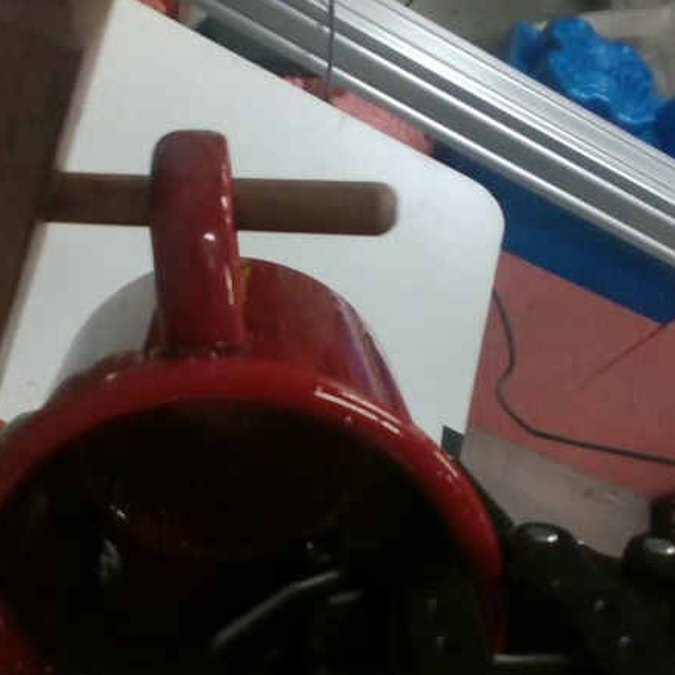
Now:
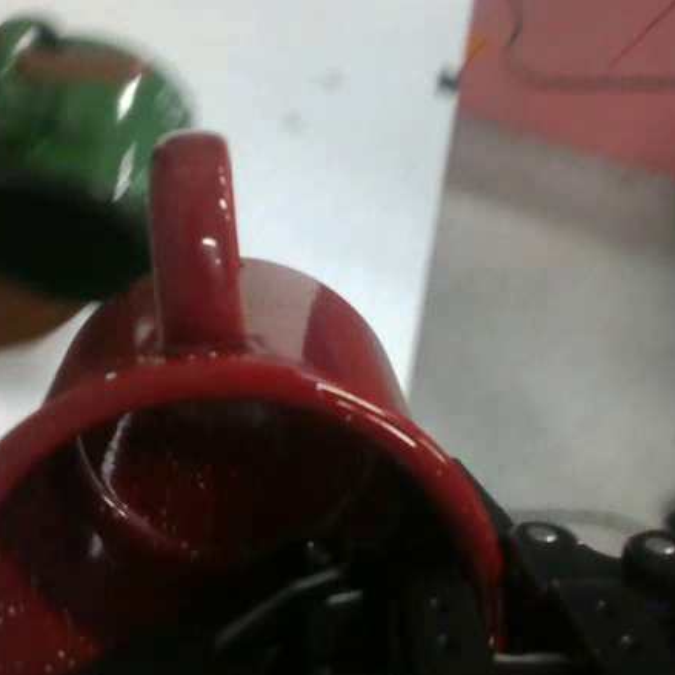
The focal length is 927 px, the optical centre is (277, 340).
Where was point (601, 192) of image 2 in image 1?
[566, 503]
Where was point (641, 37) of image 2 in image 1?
[613, 365]
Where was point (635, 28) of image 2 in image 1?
[607, 356]
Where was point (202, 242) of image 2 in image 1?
moved
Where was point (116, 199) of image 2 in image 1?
hidden
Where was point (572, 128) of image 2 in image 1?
[539, 436]
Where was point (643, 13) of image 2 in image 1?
[616, 344]
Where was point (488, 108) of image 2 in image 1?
hidden
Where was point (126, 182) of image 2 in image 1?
hidden
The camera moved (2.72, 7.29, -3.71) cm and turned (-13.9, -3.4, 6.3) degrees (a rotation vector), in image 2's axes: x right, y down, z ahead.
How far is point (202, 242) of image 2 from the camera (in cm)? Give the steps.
Same point in image 1: it moved, so can't triangulate
Depth ≈ 12.0 cm
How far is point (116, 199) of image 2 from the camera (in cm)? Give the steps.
Same point in image 1: hidden, so can't triangulate
Depth ≈ 32.9 cm
